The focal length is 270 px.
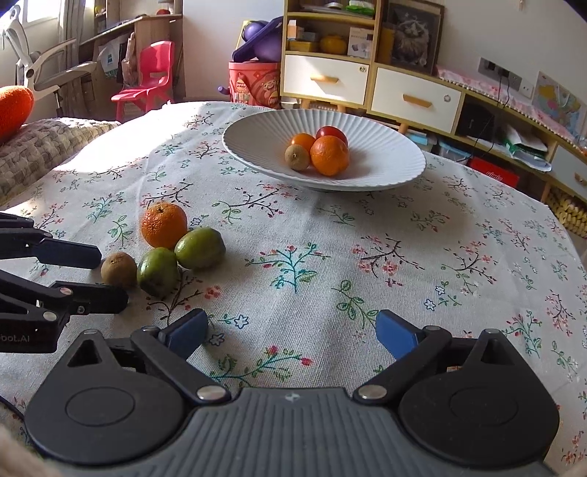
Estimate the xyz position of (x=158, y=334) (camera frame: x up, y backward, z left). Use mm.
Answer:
(-30, -84, 47)

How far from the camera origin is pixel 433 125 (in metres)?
0.923

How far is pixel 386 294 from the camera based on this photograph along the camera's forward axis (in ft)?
0.562

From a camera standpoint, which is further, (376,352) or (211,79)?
(211,79)

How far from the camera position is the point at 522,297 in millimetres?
173

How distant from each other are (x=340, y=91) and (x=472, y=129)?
1.921 feet

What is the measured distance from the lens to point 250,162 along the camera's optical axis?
0.200 m

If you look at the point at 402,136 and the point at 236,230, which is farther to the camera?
the point at 402,136

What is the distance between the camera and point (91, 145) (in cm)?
31.9

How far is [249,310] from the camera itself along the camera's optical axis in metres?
0.156

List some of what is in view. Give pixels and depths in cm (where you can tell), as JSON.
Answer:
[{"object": "woven cushion", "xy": [40, 146]}, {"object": "office chair", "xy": [66, 75]}, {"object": "red toy bucket", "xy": [254, 86], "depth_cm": 107.2}]

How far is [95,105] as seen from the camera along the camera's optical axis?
4.504ft

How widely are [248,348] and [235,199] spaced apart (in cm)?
14.1

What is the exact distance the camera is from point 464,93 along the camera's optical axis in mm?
783

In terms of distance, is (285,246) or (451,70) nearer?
(285,246)

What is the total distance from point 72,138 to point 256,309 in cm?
44.2

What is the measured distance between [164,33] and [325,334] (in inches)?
74.36

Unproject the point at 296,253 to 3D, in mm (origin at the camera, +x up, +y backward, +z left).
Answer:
(-3, -190, -4)
